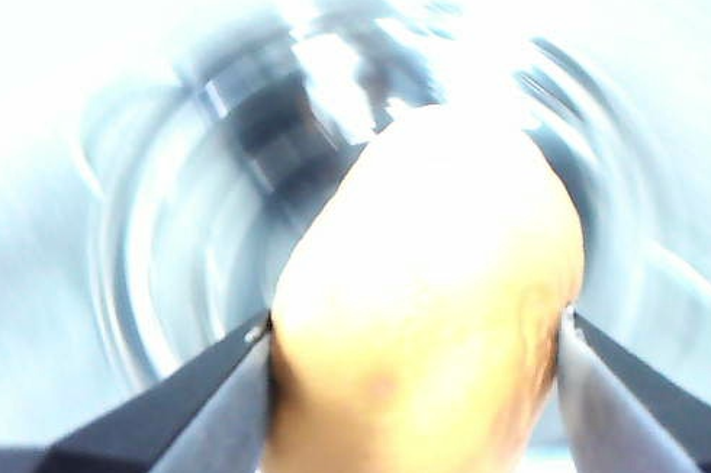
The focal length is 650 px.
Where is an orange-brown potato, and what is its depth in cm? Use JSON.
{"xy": [425, 289], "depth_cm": 10.4}
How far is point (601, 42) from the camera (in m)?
0.474
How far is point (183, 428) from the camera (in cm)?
8.4
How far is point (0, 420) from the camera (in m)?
0.376
